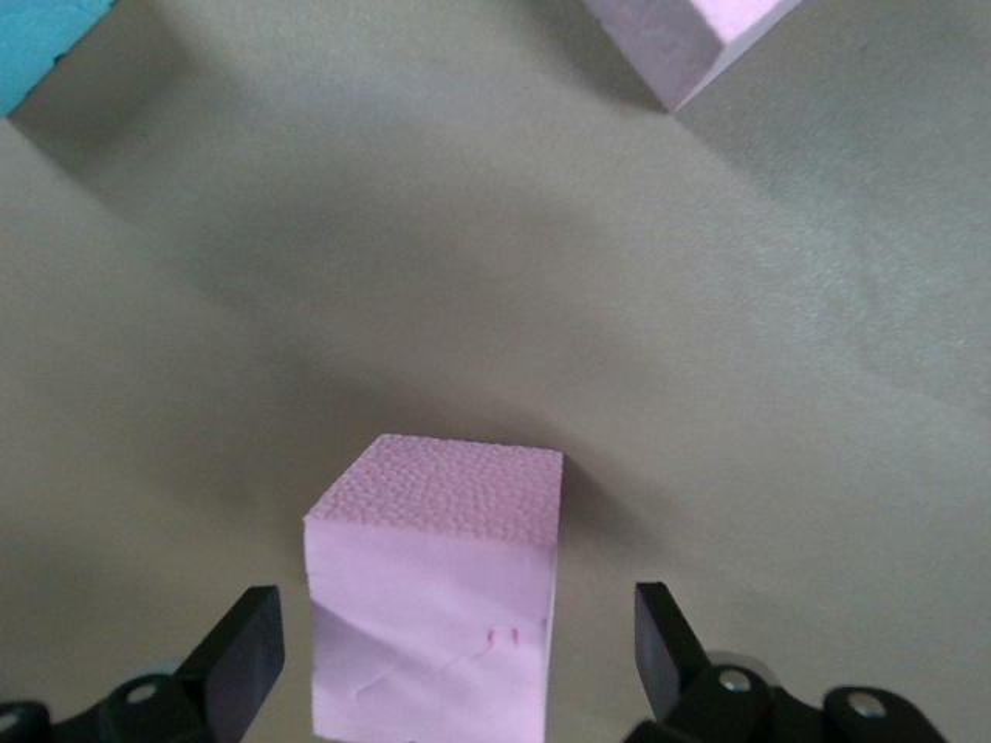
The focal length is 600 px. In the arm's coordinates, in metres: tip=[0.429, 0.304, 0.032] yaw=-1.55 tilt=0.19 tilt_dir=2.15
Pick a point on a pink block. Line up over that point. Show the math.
Pink block: pixel (435, 612)
Spot straight below the gripper: (459, 591)
Error right in the image ≈ 0.000 m
Error up in the image ≈ 0.011 m (measured parallel to the ground, though from here the point appears below the landing spot)
Image right, in the arm's axes = (cos(yaw), sin(yaw)) = (cos(-1.55), sin(-1.55)) = (0.021, -1.000)
Image up, in the arm's axes = (-sin(yaw), cos(yaw)) = (1.000, 0.021)
Move = error right × image right + error up × image up = 0.000 × (0.021, -1.000) + 0.011 × (1.000, 0.021) = (0.011, 0.000) m
Goal = tip + move = (0.429, 0.304) + (0.011, 0.000) = (0.440, 0.304) m
Length of the move = √(0.011² + 0.000²) = 0.011 m
Lined up to begin with (within 0.02 m)? 0.011 < 0.02, so yes
